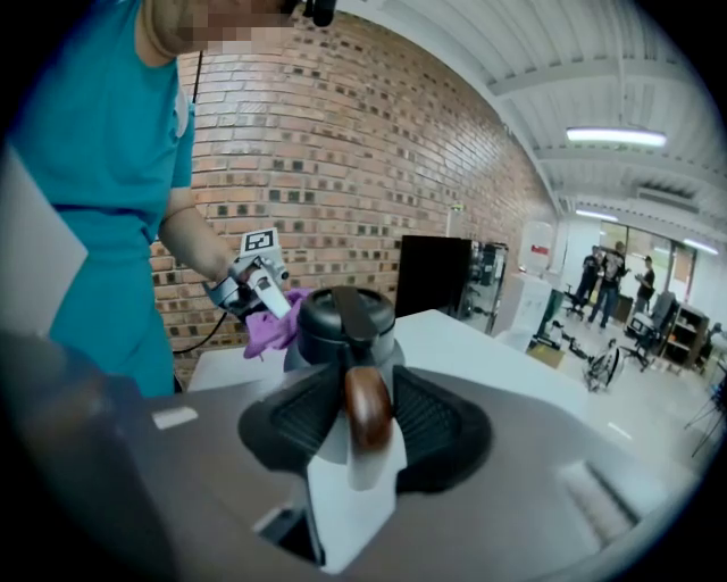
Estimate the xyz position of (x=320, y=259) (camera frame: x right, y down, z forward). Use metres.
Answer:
(-0.200, -0.106, 0.733)

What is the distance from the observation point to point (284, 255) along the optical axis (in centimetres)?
65.7

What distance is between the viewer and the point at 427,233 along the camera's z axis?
3.176ft

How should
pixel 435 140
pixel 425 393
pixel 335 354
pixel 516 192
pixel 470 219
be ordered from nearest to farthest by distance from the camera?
pixel 425 393
pixel 335 354
pixel 435 140
pixel 470 219
pixel 516 192

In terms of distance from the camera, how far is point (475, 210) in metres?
1.135

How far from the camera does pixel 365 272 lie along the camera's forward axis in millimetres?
851

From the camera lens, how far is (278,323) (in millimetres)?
196

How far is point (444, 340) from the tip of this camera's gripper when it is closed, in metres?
0.460

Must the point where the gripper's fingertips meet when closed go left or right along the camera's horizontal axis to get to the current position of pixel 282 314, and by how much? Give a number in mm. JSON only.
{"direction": "left", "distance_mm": 100}

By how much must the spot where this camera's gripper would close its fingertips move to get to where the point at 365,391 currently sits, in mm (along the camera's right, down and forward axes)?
(6, 13, -13)

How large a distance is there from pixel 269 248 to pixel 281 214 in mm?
449

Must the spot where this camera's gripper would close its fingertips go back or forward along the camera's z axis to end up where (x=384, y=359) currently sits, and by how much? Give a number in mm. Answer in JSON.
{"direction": "forward", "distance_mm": 35}

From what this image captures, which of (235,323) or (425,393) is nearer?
(425,393)

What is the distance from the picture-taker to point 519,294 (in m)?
1.078

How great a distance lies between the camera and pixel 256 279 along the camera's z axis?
231mm

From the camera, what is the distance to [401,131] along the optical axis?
704 mm

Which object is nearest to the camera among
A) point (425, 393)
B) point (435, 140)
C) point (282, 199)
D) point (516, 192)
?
point (425, 393)

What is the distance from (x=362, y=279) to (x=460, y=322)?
0.489 meters

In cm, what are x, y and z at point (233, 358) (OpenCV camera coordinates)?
(-31.0, 17.5, 32.2)

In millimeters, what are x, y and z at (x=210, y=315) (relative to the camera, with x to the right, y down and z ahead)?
(-654, 133, 568)

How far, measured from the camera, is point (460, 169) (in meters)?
0.954

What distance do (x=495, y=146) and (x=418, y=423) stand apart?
6.688ft

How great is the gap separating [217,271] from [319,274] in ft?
1.681

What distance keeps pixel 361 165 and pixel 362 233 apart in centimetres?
31.5

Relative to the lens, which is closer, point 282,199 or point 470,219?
point 282,199

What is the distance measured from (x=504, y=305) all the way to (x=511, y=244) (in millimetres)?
895
